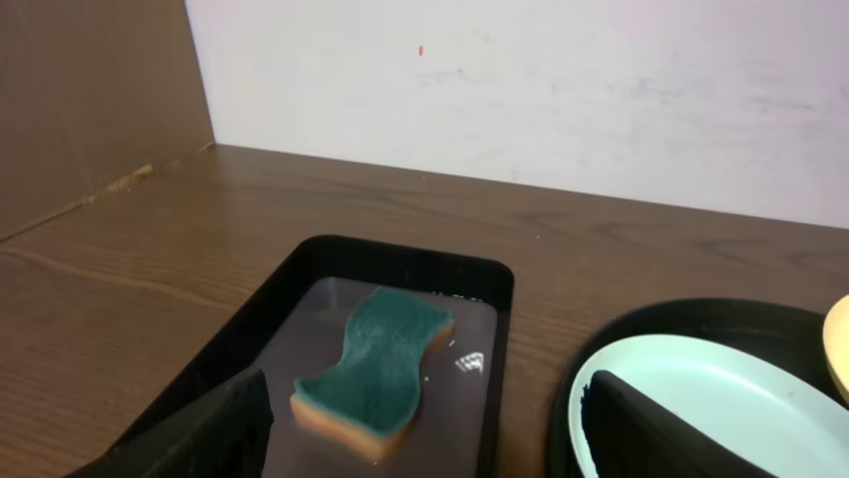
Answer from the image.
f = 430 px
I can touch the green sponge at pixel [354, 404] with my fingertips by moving 42 millimetres left, 123 millimetres down and 111 millimetres forward.
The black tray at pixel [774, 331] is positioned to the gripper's right.
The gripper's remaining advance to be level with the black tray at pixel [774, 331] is 211 millimetres.
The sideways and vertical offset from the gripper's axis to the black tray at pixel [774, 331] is 284 millimetres right and 148 millimetres down.
